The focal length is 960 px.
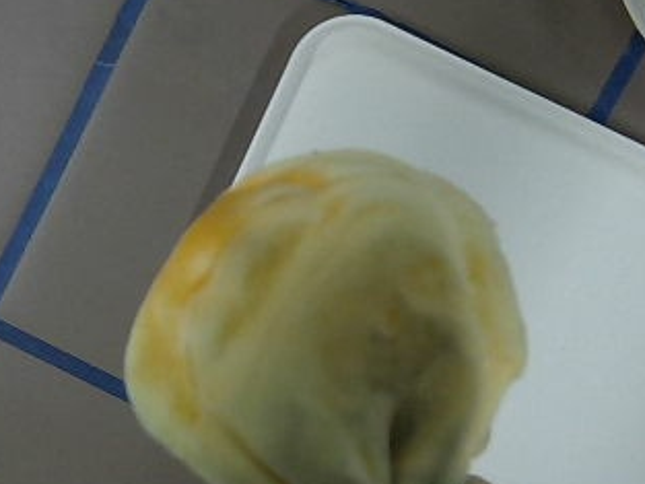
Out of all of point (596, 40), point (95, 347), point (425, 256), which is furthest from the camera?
point (95, 347)

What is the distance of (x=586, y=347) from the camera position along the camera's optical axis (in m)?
0.521

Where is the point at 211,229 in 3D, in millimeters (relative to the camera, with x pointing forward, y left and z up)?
(171, 20, 2)

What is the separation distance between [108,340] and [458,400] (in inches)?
15.45

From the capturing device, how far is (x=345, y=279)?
0.158 meters

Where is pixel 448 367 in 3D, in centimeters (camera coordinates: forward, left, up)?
(15.5, -2.0, -2.0)

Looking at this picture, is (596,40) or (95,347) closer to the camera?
(596,40)

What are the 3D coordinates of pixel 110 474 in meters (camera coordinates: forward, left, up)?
(0.536, 0.117, -0.128)

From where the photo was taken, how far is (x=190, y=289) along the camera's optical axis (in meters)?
0.169

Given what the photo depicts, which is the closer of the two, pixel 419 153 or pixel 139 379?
pixel 139 379

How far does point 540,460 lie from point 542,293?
94 mm

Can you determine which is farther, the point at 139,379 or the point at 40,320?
the point at 40,320

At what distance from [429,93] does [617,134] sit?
99 millimetres

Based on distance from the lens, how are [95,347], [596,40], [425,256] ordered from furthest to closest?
[95,347] > [596,40] > [425,256]

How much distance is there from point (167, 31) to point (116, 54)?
29 millimetres

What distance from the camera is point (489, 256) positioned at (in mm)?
167

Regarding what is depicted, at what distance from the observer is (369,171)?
17.0 cm

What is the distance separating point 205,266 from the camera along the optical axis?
168mm

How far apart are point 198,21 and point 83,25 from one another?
5.9 centimetres

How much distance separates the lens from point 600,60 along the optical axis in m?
0.490

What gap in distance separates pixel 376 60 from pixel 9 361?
25.5 cm

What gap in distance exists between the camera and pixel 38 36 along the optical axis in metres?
0.485

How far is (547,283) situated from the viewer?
1.685ft
